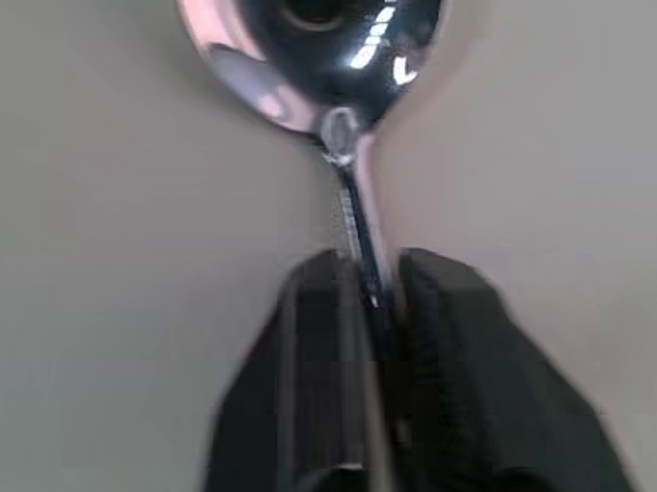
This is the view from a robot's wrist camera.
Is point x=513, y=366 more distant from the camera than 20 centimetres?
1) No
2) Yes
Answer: 1
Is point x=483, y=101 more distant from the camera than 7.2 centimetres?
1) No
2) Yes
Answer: 2
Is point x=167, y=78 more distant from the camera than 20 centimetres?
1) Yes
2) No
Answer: 2
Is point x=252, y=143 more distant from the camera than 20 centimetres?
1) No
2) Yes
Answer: 1
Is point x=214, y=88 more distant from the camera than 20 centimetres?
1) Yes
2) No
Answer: 2
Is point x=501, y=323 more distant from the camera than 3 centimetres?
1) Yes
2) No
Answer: 1
